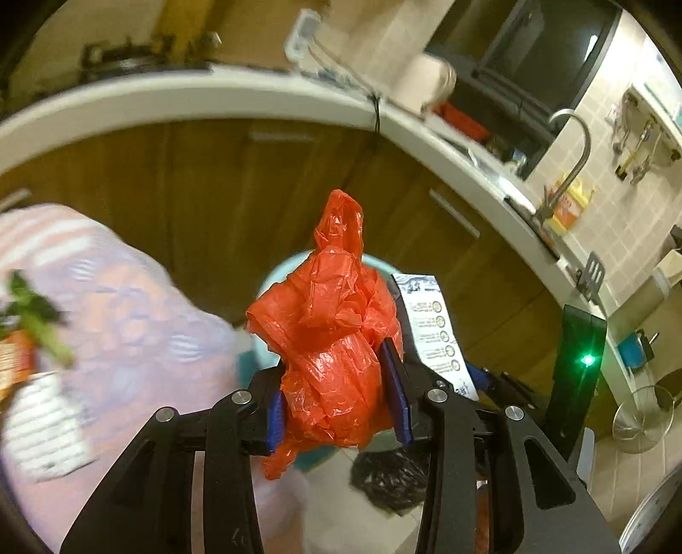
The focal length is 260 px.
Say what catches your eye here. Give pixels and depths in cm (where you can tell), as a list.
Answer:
- light blue perforated basket [273,281]
- crumpled red plastic bag [330,336]: 9.5 cm
- white striped packet [47,426]
- curved white counter [213,89]: 23.9 cm
- pinkish patterned cloth [128,307]: 15.1 cm
- black bag [392,477]: 66.1 cm

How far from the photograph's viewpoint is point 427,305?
8.72 inches

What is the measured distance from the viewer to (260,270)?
2.314 ft

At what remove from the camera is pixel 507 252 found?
1.437 ft

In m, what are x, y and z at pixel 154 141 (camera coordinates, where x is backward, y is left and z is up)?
(-0.245, 0.249, 0.189)

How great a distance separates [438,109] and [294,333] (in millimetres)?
1153

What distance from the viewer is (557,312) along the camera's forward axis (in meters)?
0.394

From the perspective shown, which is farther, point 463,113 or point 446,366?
point 463,113

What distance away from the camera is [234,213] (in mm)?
476

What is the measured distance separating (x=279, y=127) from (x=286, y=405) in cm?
43.3

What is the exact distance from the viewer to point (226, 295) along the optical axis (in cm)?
67.8

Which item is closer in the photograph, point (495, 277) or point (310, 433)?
point (310, 433)

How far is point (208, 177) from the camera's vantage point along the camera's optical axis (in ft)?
1.202

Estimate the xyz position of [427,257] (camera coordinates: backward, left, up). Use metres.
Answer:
(-0.571, -0.198, 0.059)

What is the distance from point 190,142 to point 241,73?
15.7 cm

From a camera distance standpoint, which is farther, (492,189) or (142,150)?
(492,189)

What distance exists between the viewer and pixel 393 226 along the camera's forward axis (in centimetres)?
60.7

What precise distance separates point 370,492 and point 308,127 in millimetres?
1033
